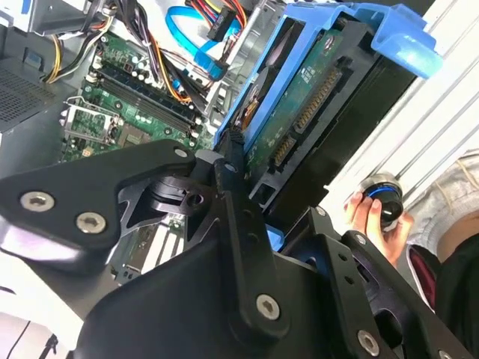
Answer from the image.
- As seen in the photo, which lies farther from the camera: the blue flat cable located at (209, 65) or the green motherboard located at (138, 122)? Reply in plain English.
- Of the blue flat cable located at (209, 65) and the green motherboard located at (138, 122), the one farther from the camera is the green motherboard.
